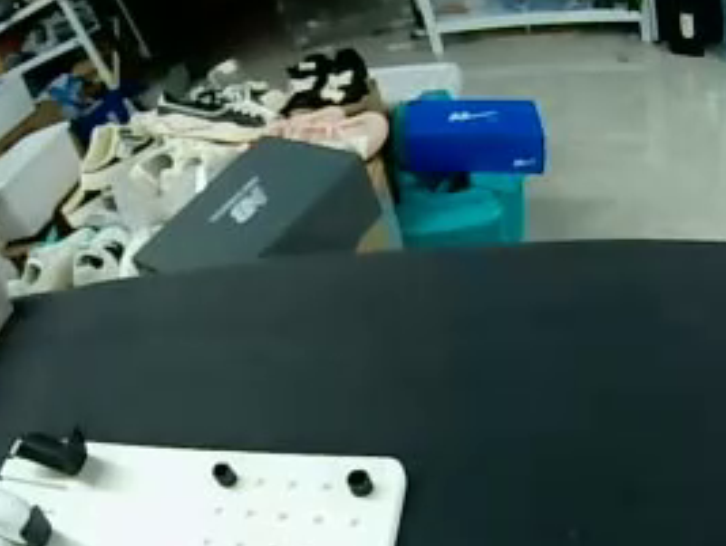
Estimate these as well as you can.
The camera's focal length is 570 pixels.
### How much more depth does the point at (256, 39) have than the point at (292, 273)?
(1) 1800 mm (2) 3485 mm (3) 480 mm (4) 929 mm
2

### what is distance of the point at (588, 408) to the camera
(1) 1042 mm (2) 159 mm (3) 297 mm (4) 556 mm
3

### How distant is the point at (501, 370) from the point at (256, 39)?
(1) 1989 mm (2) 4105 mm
2

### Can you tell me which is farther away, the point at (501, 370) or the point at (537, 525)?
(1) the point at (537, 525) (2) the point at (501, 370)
2

